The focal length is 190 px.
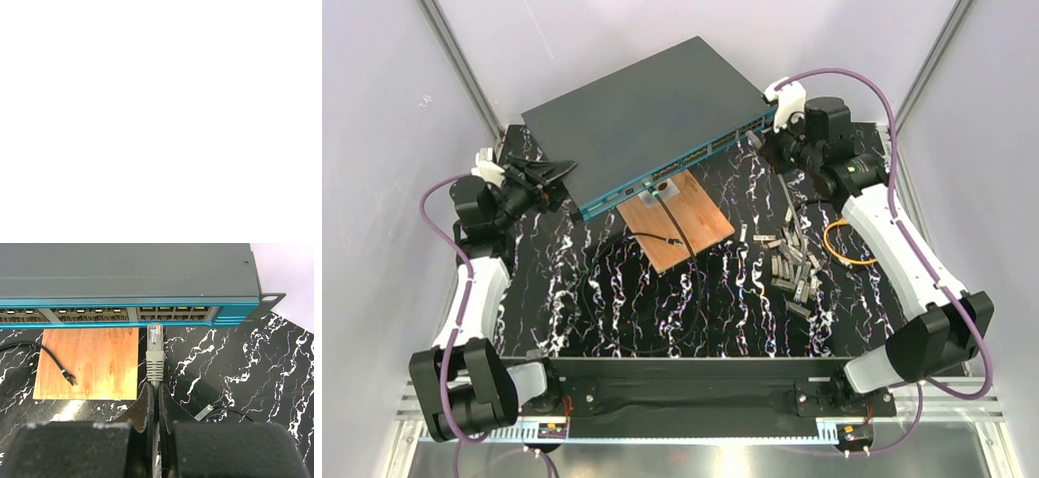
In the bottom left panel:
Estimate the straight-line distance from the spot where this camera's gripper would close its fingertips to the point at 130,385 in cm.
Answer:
28.7

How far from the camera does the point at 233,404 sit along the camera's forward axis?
1.452 ft

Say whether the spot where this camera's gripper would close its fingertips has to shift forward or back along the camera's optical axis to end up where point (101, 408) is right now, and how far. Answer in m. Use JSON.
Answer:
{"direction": "forward", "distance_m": 0.274}

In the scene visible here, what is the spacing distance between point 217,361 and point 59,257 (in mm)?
398

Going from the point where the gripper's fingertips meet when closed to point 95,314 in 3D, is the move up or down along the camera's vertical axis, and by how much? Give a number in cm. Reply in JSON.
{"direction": "up", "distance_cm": 5.8}

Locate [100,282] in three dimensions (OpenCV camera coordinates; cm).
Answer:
(-4.2, -5.7, 13.6)

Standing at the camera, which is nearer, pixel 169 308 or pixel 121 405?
pixel 169 308

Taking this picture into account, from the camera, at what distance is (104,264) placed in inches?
5.53

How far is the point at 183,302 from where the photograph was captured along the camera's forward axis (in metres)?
0.134

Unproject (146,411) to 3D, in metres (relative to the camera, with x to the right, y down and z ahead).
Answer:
(-0.006, 0.024, 0.093)

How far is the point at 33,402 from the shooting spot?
41.7 centimetres

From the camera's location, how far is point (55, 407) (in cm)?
41.7

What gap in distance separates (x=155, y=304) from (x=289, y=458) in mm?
121

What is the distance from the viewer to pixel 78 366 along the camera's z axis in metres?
0.430

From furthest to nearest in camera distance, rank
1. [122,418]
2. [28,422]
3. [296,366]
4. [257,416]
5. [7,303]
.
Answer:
[296,366]
[257,416]
[28,422]
[7,303]
[122,418]

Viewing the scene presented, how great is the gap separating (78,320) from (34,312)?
0.108ft

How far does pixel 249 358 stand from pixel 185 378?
169 millimetres

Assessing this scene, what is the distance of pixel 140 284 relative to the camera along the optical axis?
0.448ft

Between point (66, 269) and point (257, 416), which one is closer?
point (66, 269)

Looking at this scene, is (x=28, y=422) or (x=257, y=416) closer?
(x=28, y=422)

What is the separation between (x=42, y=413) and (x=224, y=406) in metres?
0.403

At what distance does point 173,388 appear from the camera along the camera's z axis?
44.4cm

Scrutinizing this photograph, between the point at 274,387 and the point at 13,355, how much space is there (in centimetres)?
62.1

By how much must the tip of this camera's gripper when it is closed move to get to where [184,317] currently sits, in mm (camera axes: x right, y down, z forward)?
(24, -58, 14)

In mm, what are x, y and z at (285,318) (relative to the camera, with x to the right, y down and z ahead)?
(339, -118, 510)

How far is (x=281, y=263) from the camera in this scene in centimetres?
39.7

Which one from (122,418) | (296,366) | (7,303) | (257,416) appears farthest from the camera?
(296,366)
